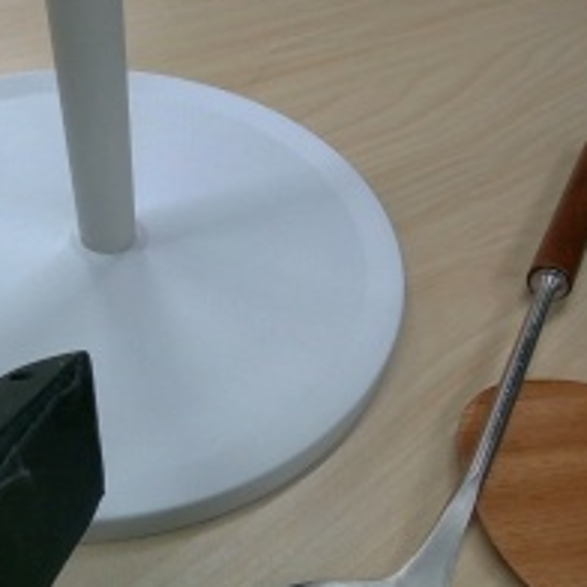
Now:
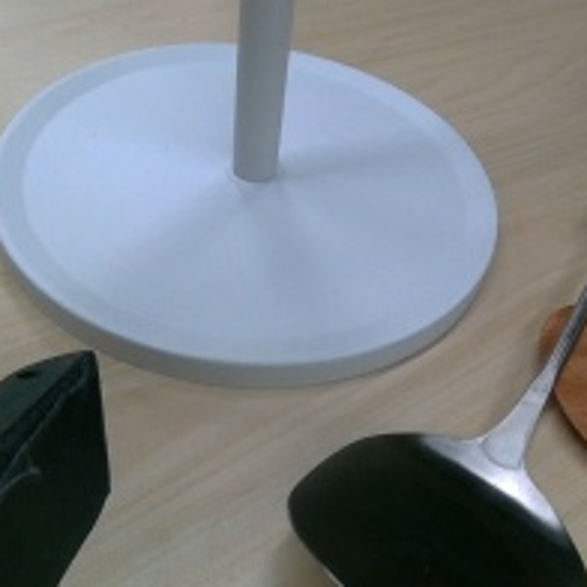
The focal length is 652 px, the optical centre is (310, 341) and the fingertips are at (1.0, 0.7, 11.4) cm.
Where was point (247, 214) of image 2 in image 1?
[97, 297]
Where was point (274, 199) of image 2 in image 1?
[132, 274]
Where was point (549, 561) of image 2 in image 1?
out of view
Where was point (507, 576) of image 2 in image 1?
out of view
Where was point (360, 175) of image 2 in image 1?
[240, 232]
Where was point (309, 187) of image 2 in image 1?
[177, 254]
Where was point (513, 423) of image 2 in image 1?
[433, 547]
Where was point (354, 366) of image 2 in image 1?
[233, 499]
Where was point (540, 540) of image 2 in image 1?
out of view
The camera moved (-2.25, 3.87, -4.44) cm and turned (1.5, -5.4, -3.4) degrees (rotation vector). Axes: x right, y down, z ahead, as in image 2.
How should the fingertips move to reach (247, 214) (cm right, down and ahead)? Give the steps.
Same point in image 1: (97, 297)
Lens distortion: small
Corrected for the turn = (97, 297) rotated by (-1.5, 5.4, 3.4) degrees = (166, 305)
Disparity in y = 305 - 214 = 91 px
Pixels from centre = 305 - 341 = -36 px
Depth = (focal length * move down - pixels from centre * move ahead) / disparity = (652 * 3.87 - (-36) * (-4.44)) / 91 = (2523.24 - 159.84) / 91 = 2363.4 / 91 = 26.0 cm
Right of the camera = (x - centre x) * depth / focal length = (247 - 310) * 26.0 / 652 = -2.5 cm
Down from the camera = (y - centre y) * depth / focal length = (214 - 341) * 26.0 / 652 = -5.1 cm
Offset = (right, down, depth) - fingertips = (-2.5, -5.1, 26.0) - (1.0, 0.7, 11.4) = (-3.5, -5.8, 14.6) cm
Would closing now pinch that exact spot? no
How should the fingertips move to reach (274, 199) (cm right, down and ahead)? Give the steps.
Same point in image 1: (132, 274)
Lens distortion: small
Corrected for the turn = (132, 274) rotated by (-1.5, 5.4, 3.4) degrees = (201, 284)
Disparity in y = 284 - 199 = 85 px
Pixels from centre = 284 - 341 = -57 px
Depth = (focal length * move down - pixels from centre * move ahead) / disparity = (652 * 3.87 - (-57) * (-4.44)) / 85 = (2523.24 - 253.08) / 85 = 2270.16 / 85 = 26.7 cm
Right of the camera = (x - centre x) * depth / focal length = (274 - 310) * 26.7 / 652 = -1.5 cm
Down from the camera = (y - centre y) * depth / focal length = (199 - 341) * 26.7 / 652 = -5.8 cm
Offset = (right, down, depth) - fingertips = (-1.5, -5.8, 26.7) - (1.0, 0.7, 11.4) = (-2.5, -6.5, 15.3) cm
Would closing now pinch that exact spot? no
